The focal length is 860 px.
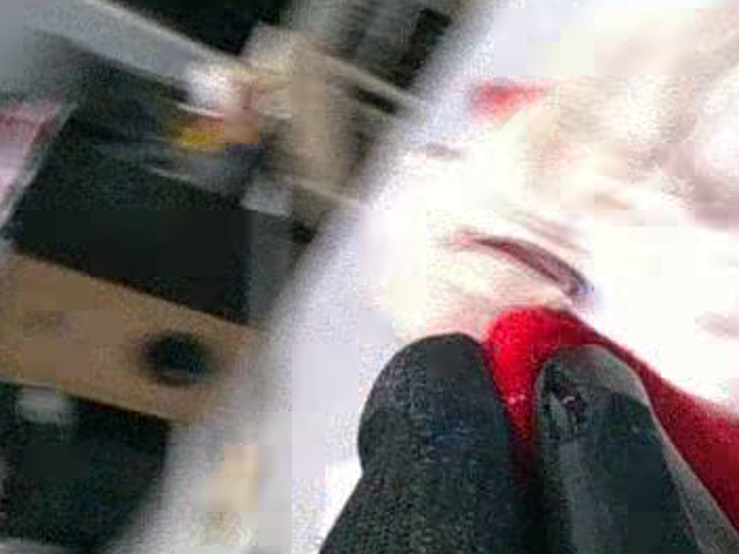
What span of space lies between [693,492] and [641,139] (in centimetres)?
39.2

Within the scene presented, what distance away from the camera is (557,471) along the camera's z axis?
2.60 inches

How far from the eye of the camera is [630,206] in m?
0.41

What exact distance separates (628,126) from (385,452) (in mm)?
410

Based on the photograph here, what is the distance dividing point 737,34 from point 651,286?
13.2 cm

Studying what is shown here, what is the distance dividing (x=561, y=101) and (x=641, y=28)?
0.196 feet

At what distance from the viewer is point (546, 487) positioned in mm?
68

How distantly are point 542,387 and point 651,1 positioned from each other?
0.43 m

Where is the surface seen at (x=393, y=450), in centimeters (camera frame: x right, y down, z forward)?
(0.2, 1.4, 6.9)

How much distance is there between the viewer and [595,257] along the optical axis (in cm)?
44.7

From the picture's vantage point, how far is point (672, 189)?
37.4 centimetres

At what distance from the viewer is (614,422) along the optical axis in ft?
0.22

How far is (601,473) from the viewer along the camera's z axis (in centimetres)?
6.3

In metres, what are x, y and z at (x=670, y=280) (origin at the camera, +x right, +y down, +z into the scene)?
(0.130, 0.001, 0.360)

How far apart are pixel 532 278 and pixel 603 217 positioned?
7.4cm

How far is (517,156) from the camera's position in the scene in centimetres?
51.1

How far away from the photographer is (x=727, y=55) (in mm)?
394

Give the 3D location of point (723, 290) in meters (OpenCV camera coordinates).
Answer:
(0.139, 0.005, 0.326)
